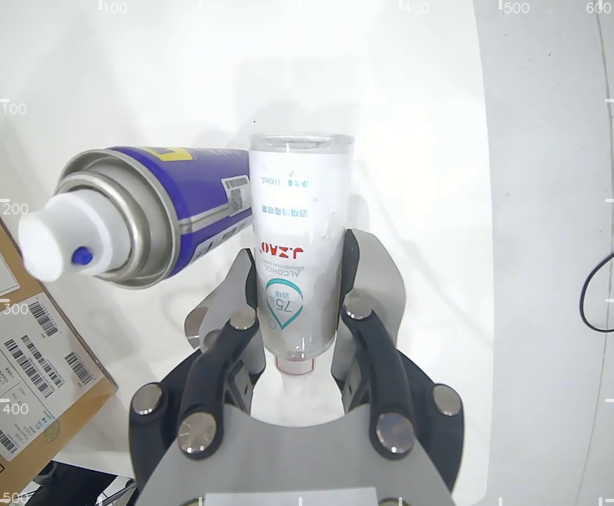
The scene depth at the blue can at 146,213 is 74 millimeters.
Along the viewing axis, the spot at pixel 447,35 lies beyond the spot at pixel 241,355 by 29 millimeters.
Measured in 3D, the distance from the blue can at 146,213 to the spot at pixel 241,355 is 49 millimeters.
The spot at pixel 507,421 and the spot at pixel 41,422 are 1166 millimeters apart.
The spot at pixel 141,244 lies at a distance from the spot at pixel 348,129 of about 112 millimeters.
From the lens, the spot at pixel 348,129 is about 137 millimeters away.
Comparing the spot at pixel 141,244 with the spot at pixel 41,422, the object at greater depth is the spot at pixel 41,422.
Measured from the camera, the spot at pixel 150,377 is 255 millimeters away.
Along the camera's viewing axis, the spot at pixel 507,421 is 859 millimeters out.
